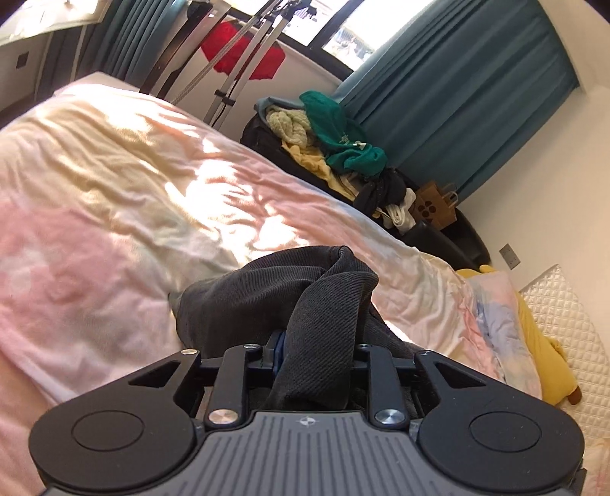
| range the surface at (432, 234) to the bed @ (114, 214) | 125.0 centimetres |
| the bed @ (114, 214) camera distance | 28.8 centimetres |
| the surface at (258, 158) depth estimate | 55.8 centimetres |
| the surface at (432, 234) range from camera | 123.1 centimetres |
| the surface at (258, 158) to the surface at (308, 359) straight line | 53.7 centimetres |
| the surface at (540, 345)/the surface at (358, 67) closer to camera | the surface at (540, 345) |
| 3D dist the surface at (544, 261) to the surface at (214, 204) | 175.7 centimetres |
